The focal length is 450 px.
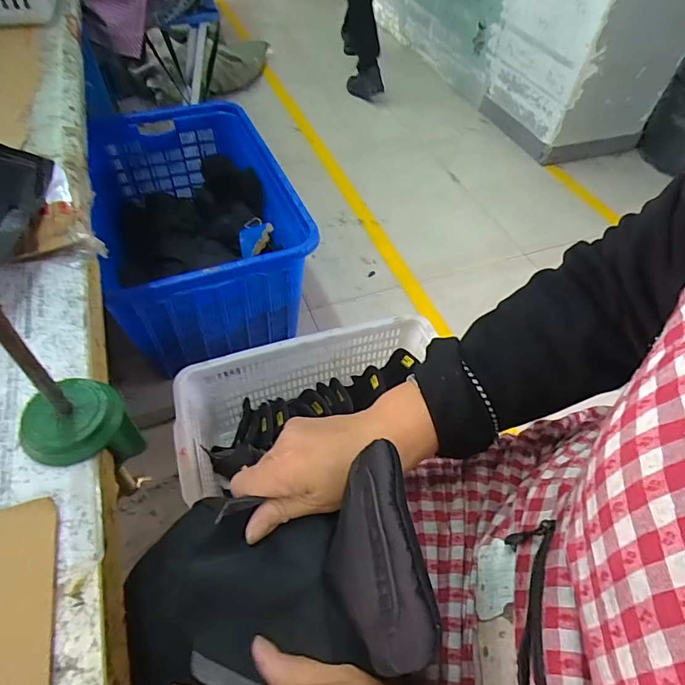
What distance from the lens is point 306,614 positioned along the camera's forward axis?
300 mm

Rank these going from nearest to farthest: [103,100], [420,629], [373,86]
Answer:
[420,629] < [103,100] < [373,86]

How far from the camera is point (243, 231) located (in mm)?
1316

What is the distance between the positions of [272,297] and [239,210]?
1.368ft

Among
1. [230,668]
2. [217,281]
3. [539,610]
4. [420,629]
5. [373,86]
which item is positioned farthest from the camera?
[373,86]

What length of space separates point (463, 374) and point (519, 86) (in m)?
2.160

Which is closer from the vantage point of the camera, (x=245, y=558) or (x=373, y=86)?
(x=245, y=558)

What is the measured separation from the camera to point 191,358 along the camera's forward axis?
112.0 cm

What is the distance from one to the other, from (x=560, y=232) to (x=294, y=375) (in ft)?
4.007

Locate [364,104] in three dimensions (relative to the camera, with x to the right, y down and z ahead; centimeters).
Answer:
(11.4, -123.7, 233.8)

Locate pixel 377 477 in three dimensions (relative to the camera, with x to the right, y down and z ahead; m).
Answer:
(0.018, 0.068, 0.227)

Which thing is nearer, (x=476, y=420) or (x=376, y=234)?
(x=476, y=420)

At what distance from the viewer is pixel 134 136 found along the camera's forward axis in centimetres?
136.6

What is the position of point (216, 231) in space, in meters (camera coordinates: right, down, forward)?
(-0.395, -0.350, 1.414)

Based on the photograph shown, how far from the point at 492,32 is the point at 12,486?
8.122ft

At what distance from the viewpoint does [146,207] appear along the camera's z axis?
4.830 ft

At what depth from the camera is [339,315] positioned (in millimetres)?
1432

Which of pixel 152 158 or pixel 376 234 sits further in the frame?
pixel 376 234

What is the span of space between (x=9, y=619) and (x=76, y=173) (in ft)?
1.520

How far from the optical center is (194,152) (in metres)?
1.468

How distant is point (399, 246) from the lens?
159.6 cm

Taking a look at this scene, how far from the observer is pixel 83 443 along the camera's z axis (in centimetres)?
28.9

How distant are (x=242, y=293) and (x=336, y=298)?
1.461ft
